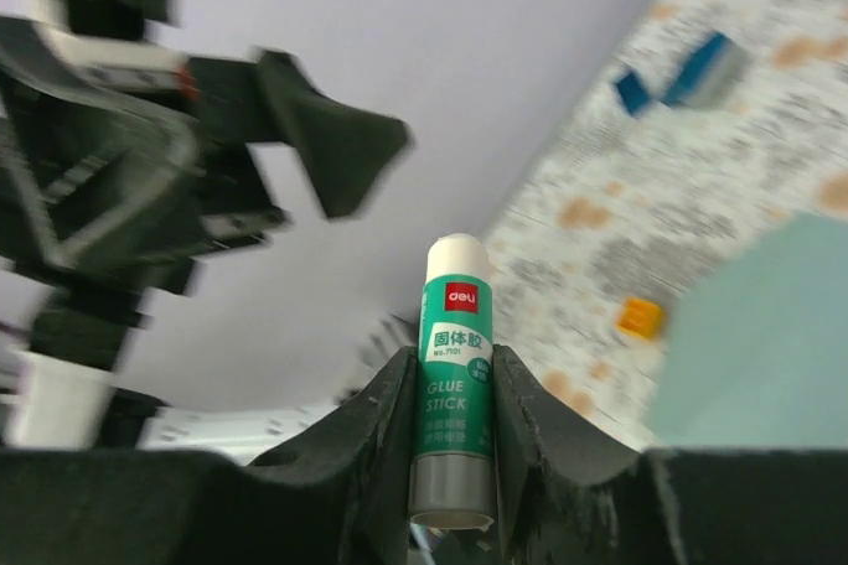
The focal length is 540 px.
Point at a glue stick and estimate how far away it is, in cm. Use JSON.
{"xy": [450, 485], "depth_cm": 10.9}
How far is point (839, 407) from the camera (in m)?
0.360
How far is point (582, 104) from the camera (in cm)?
73.0
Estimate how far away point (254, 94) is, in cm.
27.9
